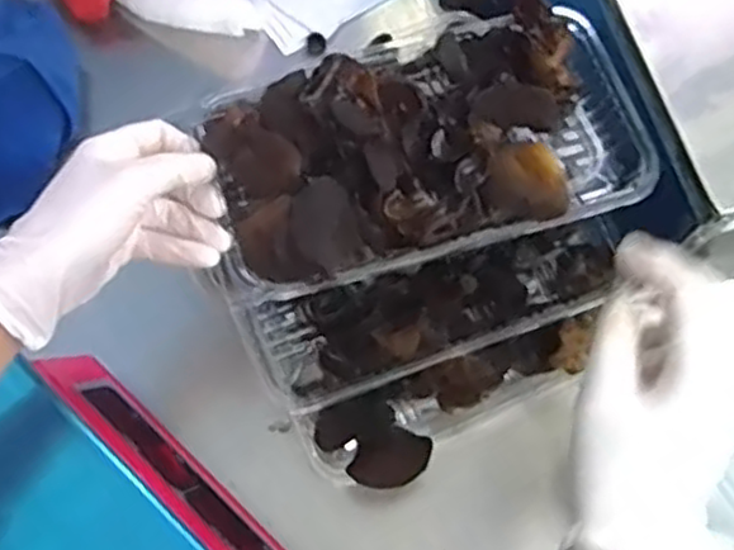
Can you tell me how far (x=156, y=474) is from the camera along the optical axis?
49.1 centimetres

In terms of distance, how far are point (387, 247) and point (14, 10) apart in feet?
1.270

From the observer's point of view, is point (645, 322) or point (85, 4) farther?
point (85, 4)

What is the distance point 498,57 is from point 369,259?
0.470 feet

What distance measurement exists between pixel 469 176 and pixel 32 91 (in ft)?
1.162

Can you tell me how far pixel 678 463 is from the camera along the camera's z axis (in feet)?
1.161

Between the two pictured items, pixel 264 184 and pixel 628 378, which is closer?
pixel 628 378

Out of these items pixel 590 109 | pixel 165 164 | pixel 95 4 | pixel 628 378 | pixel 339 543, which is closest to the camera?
pixel 628 378

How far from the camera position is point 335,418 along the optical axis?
1.789 feet

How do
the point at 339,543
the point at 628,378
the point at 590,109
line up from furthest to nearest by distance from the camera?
the point at 339,543 → the point at 590,109 → the point at 628,378

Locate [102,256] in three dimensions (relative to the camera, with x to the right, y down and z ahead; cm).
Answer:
(-12.8, -0.9, 41.2)

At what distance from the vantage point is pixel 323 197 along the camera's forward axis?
443 millimetres

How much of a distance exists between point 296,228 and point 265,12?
314 mm

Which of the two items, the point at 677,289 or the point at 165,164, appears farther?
the point at 165,164

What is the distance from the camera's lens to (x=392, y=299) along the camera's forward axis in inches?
19.32

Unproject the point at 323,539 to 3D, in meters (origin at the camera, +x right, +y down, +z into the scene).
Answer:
(-0.029, 0.179, 0.580)

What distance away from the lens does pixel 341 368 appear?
50.6 cm

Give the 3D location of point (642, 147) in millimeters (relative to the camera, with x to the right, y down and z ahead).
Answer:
(150, -69, 476)

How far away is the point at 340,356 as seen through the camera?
0.504 metres

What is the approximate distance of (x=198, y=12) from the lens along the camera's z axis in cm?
67.2

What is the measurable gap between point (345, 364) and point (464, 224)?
0.115 metres

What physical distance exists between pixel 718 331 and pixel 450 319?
0.535 feet

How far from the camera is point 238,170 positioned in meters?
0.453
